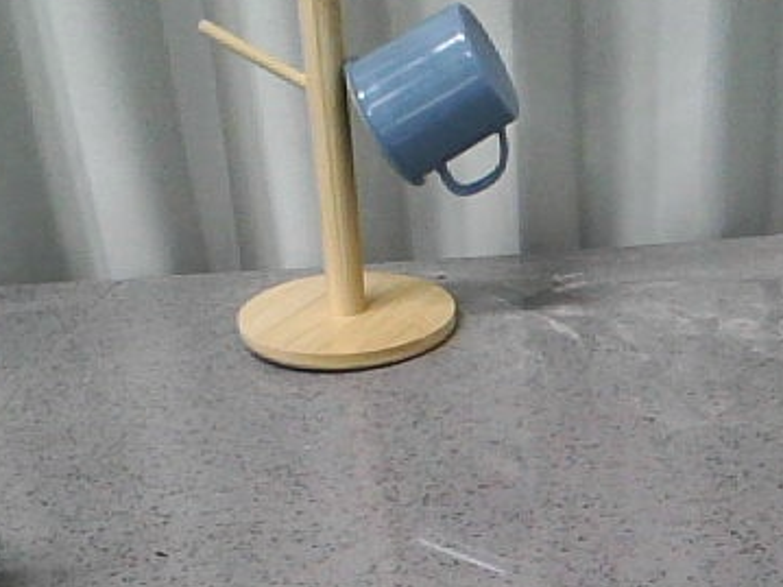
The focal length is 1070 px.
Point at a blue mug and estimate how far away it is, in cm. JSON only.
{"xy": [435, 90], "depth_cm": 53.9}
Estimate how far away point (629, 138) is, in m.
0.756
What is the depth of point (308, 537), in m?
0.435
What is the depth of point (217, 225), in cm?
77.7
